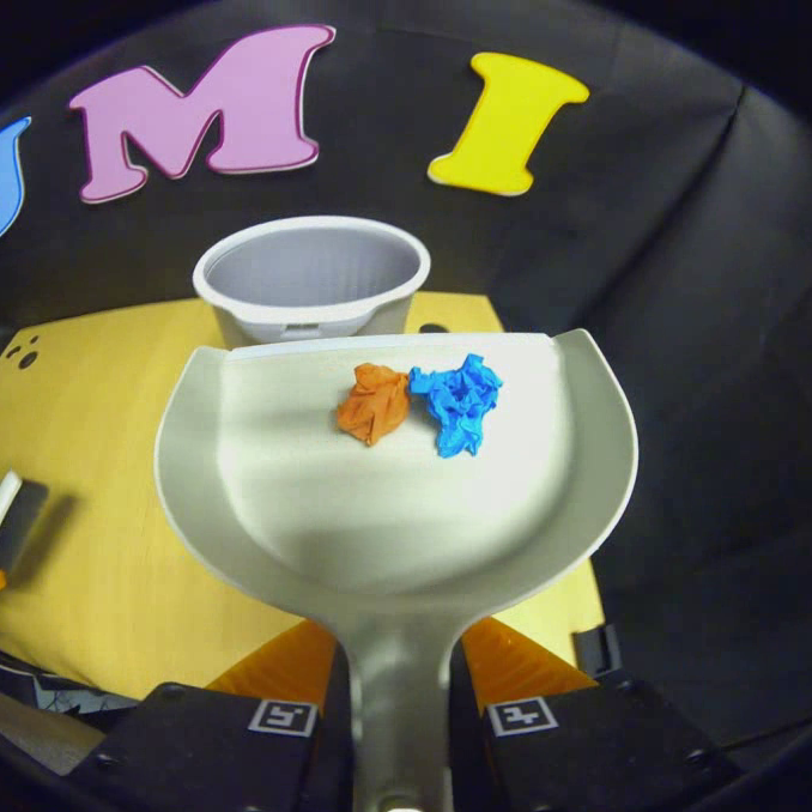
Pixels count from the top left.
Tell me how wide the orange paper wad seen at <374, 403> is. Roughly is fine.
Roughly 3 cm.
The round desktop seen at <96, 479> or the blue paper wad seen at <458, 400>, which one's closer?
The blue paper wad.
Guess how far the orange paper wad seen at <374, 403> is from the lens. Roughly is fine.
Roughly 18 cm.
Depth to the white dustpan, please. Roughly is fine.
Roughly 17 cm.
